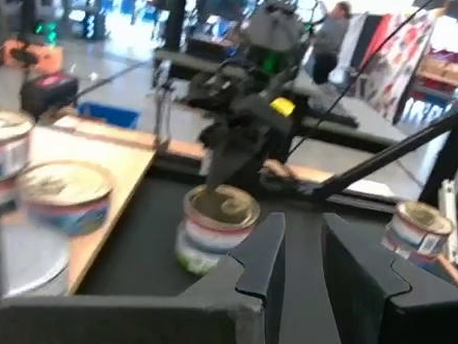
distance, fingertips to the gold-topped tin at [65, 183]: 31.4 cm.
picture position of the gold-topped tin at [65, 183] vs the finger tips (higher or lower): Higher.
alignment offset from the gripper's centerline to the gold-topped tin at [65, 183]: 21.7 cm to the left and 6.8 cm down.
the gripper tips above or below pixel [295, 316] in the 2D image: Above.
